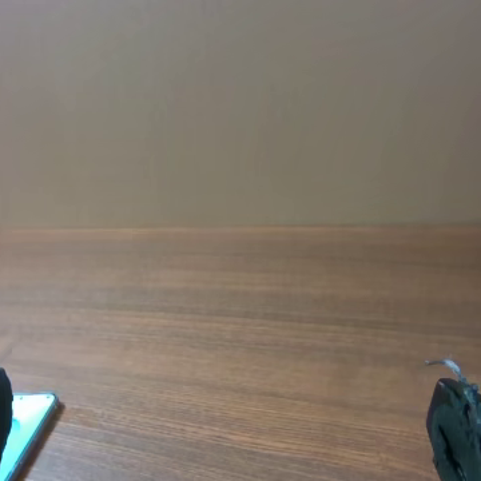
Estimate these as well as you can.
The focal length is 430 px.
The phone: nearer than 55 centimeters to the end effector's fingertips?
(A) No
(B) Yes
B
